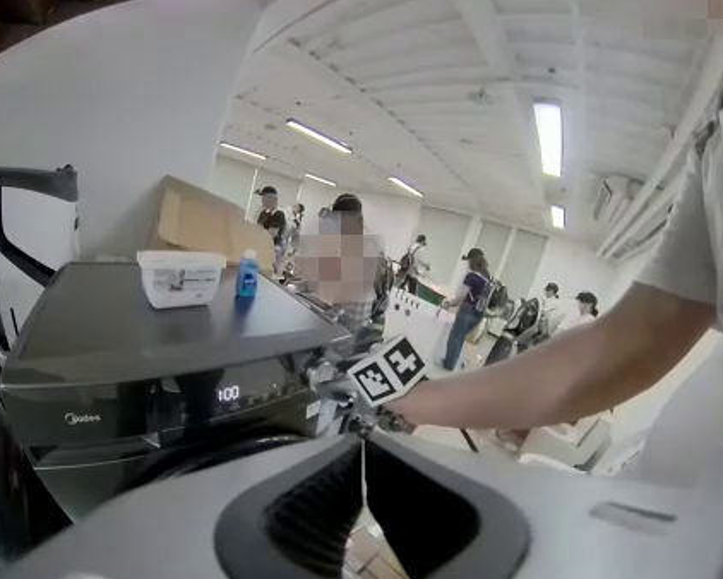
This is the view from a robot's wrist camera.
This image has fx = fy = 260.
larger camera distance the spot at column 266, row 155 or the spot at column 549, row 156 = spot at column 266, row 155
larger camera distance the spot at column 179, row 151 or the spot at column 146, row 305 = spot at column 179, row 151
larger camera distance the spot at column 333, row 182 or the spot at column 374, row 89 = spot at column 333, row 182
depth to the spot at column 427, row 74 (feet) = 6.3
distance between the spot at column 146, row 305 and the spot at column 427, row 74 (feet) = 8.8
